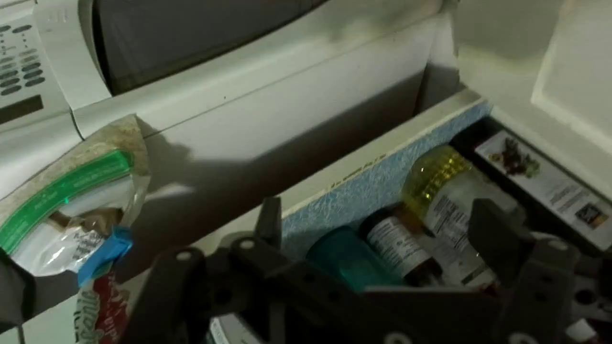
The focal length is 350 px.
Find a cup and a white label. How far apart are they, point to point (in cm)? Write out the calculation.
Cup: pixel (351, 258), depth: about 36.9 cm
White label: pixel (397, 246), depth: about 39.4 cm
Offset in the image plane: about 5.5 cm
Depth offset = 39.4 - 36.9 = 2.5 cm
Distance = sqrt(offset in the image plane^2 + depth offset^2) = sqrt(5.5^2 + 2.5^2) = 6.0 cm
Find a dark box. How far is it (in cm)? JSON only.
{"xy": [545, 181], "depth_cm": 34.6}
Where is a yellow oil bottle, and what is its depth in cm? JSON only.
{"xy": [437, 186], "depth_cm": 36.7}
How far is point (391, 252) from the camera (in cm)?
39.5
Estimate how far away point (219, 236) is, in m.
0.297
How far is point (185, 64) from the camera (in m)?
0.311
